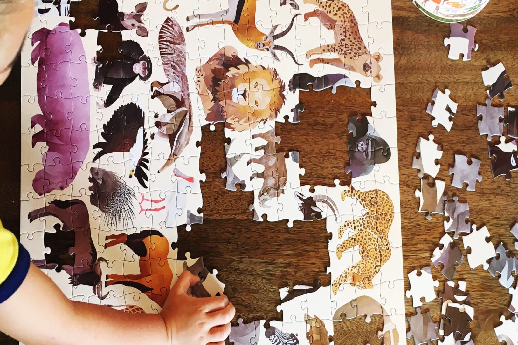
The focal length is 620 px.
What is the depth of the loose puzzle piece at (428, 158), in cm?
90.3
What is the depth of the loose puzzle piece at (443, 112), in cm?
90.9
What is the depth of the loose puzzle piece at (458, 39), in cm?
91.6
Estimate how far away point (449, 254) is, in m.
0.893
